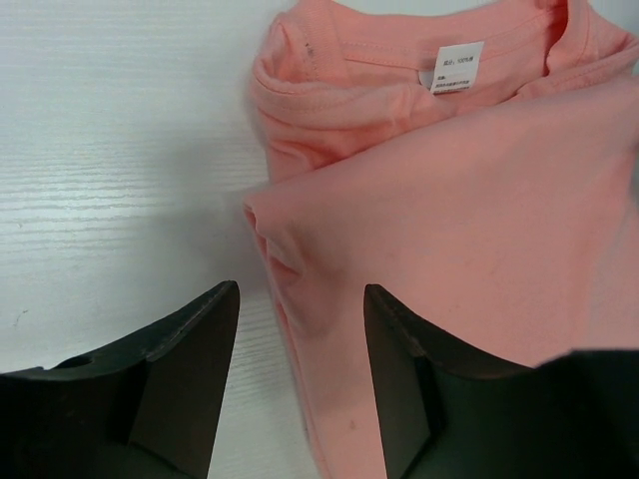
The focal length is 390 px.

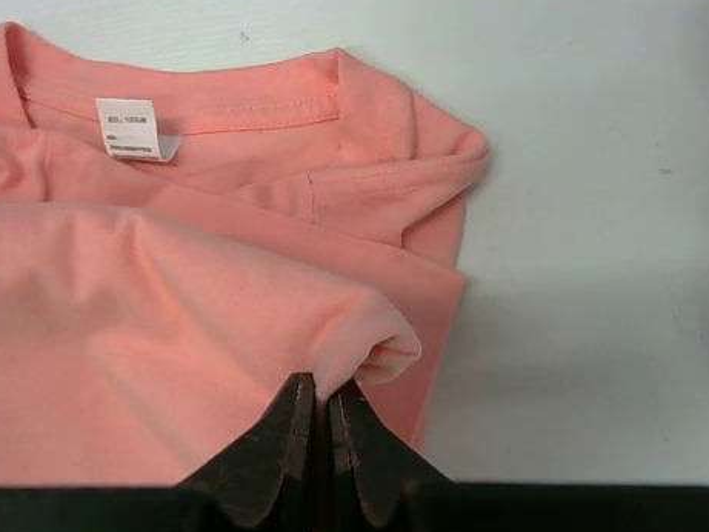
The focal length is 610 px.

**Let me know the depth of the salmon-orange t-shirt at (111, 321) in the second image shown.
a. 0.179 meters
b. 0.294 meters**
a

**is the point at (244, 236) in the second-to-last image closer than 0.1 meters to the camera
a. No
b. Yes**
a

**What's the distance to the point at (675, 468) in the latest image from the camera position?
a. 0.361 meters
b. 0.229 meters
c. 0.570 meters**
b

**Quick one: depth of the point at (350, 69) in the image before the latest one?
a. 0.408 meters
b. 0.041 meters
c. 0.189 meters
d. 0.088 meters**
c

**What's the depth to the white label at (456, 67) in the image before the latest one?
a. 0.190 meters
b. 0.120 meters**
a

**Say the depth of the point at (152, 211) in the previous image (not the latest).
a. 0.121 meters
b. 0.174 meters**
b

